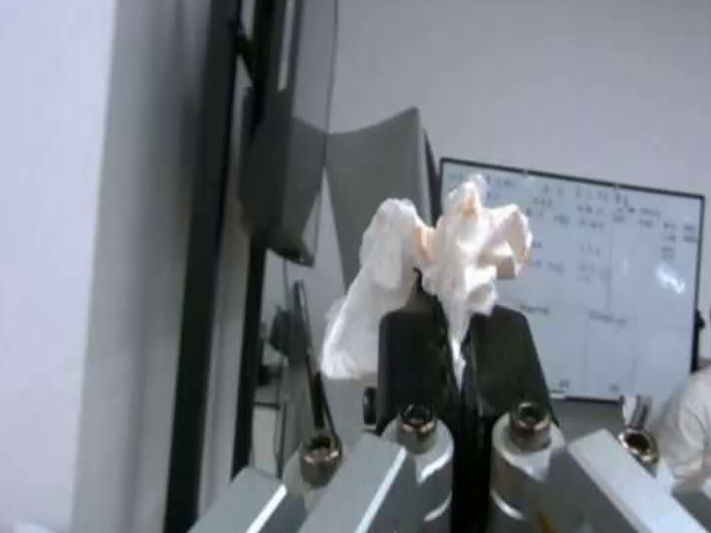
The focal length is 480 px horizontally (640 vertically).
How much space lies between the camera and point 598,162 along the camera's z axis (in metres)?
2.961

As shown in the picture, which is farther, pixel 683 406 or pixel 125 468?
pixel 683 406

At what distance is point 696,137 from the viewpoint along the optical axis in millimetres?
2950

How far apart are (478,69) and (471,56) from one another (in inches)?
2.91

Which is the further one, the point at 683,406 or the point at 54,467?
the point at 683,406

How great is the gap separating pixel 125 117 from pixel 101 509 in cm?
40.5

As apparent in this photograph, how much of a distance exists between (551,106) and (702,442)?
182.4cm

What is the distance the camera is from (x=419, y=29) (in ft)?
9.902

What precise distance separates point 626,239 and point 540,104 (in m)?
0.839

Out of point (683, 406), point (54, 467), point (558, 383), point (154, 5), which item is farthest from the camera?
point (558, 383)

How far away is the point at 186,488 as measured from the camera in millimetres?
742

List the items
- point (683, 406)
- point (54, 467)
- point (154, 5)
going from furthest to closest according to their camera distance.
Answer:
point (683, 406) → point (154, 5) → point (54, 467)

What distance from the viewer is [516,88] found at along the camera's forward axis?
9.796 ft

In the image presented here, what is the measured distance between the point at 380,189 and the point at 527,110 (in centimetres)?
172.4

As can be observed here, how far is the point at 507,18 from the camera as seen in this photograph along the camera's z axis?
300.6 centimetres

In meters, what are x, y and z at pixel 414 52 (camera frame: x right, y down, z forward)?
(0.374, -0.996, 3.014)

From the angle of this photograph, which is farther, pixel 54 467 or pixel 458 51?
pixel 458 51

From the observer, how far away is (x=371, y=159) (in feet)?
5.551

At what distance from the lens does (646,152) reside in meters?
2.957

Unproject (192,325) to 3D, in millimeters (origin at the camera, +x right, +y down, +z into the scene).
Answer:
(-241, 66, 744)

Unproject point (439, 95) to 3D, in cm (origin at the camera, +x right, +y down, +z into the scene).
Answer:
(52.7, -79.5, 299.6)

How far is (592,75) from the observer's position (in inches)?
117.31

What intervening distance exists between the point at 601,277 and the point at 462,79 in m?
1.276
